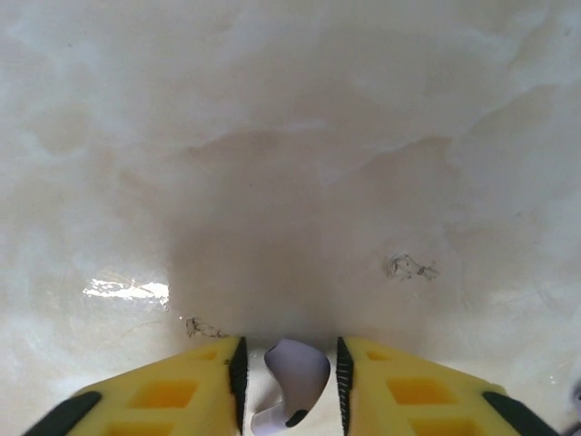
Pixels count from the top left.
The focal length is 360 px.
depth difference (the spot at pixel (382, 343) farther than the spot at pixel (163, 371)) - 0.9 in.
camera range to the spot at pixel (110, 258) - 3.3 in.
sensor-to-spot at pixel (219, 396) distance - 2.8 in.
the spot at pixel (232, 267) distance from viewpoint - 3.4 in.
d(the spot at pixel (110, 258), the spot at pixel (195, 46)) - 2.0 in.
